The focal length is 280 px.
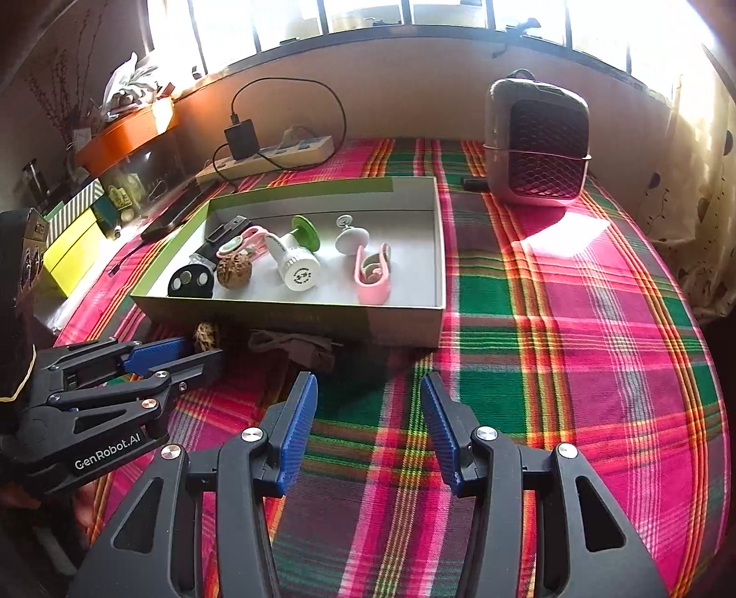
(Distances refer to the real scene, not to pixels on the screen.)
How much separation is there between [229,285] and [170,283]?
2.36 inches

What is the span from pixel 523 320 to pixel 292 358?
0.142 meters

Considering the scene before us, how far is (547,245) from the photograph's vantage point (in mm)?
204

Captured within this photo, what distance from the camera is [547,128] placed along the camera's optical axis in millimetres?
177

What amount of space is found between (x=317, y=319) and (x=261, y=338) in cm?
4.4

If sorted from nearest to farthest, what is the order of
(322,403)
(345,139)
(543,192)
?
(322,403), (543,192), (345,139)

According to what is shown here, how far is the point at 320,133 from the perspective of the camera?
451 millimetres

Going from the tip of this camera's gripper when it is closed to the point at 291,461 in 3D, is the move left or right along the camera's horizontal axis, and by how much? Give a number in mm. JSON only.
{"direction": "left", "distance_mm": 24}

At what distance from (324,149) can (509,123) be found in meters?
0.287

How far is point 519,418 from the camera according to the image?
0.121 m

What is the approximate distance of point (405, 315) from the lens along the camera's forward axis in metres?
0.136

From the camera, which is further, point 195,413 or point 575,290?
point 575,290

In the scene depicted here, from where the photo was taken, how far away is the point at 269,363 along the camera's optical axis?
162 mm

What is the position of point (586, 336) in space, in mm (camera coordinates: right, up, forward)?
(144, -18, 143)

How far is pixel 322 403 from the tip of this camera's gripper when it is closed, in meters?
0.031

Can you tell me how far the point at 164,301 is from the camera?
6.61 inches

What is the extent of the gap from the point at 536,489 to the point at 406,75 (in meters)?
0.521

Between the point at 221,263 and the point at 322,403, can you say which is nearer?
the point at 322,403

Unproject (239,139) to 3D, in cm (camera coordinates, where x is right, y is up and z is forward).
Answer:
(-21.2, 28.4, 37.9)

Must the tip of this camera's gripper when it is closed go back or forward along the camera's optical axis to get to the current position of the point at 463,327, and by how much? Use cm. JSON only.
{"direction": "forward", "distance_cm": 3.3}

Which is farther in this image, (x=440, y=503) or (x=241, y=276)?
(x=241, y=276)

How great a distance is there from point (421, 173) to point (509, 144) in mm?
134

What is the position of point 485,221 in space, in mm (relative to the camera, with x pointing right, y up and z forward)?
(109, 80, 235)

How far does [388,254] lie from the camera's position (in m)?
0.189

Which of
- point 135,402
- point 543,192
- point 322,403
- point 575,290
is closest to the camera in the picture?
point 135,402

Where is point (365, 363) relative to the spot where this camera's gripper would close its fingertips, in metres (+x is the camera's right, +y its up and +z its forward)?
(-0.002, 0.006, 0.026)

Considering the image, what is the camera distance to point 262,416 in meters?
0.139
